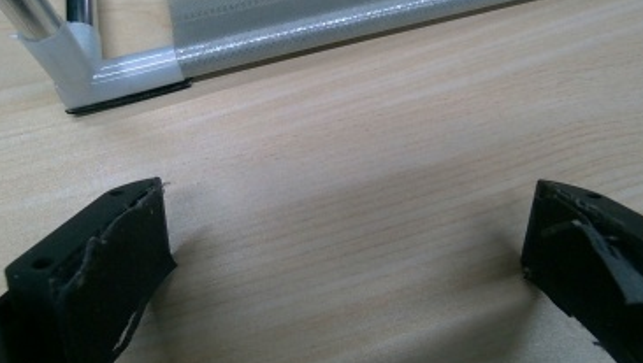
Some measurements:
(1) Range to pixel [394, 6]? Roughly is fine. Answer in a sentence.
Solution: Pixel [394, 6] appears at a camera distance of 13 cm.
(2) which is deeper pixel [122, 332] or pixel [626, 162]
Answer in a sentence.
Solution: Of the two, pixel [122, 332] and pixel [626, 162], the farther is pixel [626, 162].
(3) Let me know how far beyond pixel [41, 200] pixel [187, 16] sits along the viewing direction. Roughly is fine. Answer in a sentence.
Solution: How much farther pixel [187, 16] is than pixel [41, 200] from the camera: 3 cm.
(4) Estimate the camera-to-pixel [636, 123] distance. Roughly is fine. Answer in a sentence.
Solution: Along the camera's viewing axis, pixel [636, 123] is 12 cm out.
